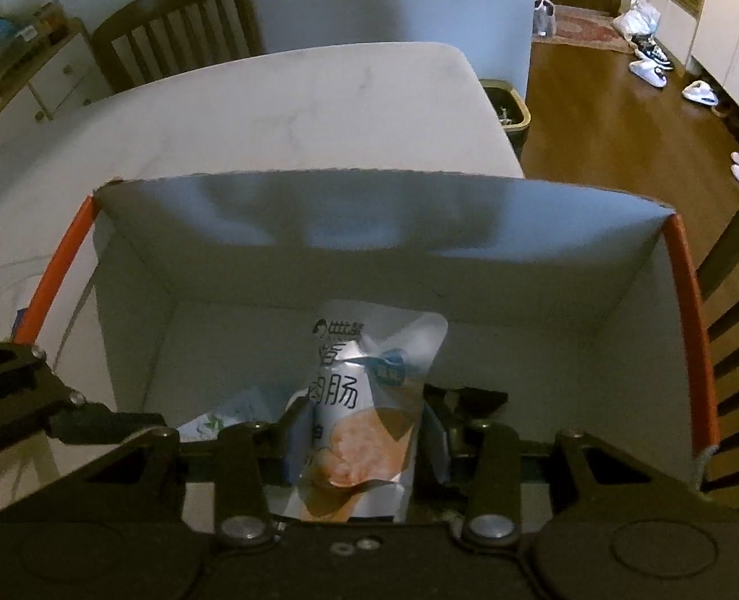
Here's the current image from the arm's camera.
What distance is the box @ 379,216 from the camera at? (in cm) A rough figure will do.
18 cm
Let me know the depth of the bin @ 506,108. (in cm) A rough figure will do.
110 cm
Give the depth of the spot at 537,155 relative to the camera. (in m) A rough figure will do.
1.36 m
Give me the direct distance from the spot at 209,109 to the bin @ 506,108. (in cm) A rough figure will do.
97 cm
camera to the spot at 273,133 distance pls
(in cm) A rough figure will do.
36 cm
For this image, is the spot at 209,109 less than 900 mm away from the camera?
Yes
